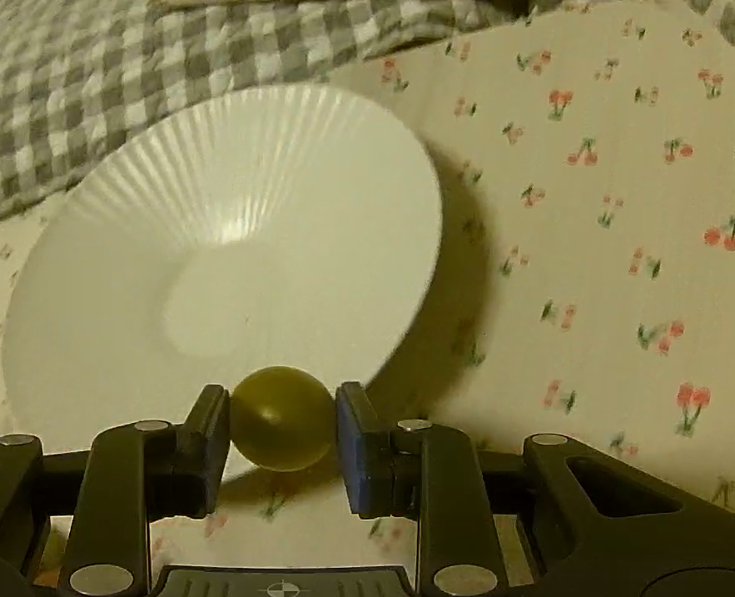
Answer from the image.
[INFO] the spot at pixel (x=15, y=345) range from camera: 26.1 cm.
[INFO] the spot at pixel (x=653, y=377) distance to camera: 20.6 cm.
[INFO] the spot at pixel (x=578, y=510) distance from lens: 7.4 cm.
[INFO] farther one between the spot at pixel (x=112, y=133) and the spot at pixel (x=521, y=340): The spot at pixel (x=112, y=133).
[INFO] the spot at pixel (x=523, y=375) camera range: 22.7 cm.
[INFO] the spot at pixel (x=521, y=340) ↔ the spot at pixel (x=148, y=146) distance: 22.1 cm.
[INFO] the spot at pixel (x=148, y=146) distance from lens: 31.9 cm.
